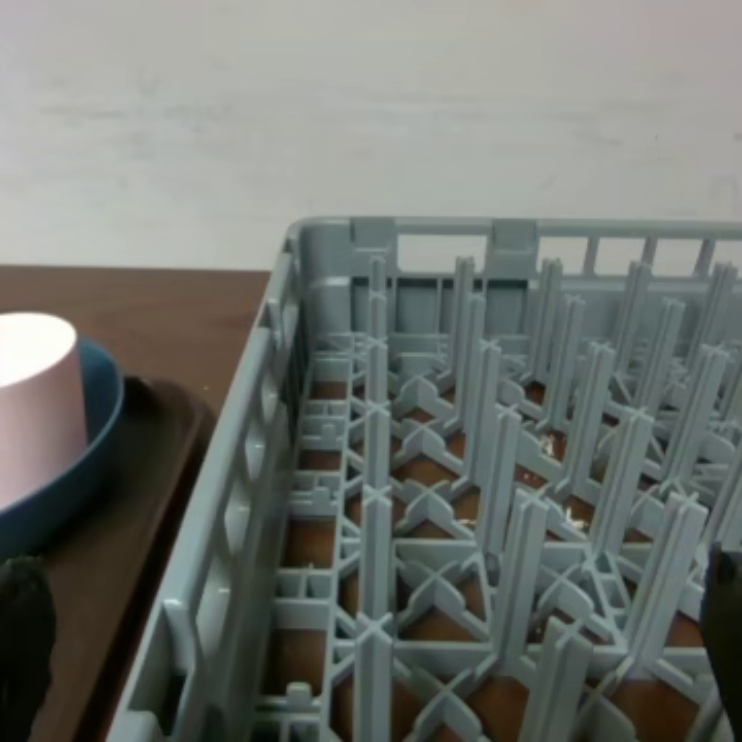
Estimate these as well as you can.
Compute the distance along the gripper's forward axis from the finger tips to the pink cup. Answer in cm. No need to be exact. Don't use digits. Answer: eighteen centimetres
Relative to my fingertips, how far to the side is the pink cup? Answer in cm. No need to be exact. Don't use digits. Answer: left: sixteen centimetres
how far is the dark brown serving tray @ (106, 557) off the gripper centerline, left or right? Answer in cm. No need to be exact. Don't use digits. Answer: left: twelve centimetres
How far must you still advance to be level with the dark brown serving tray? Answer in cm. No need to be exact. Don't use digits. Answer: seventeen centimetres
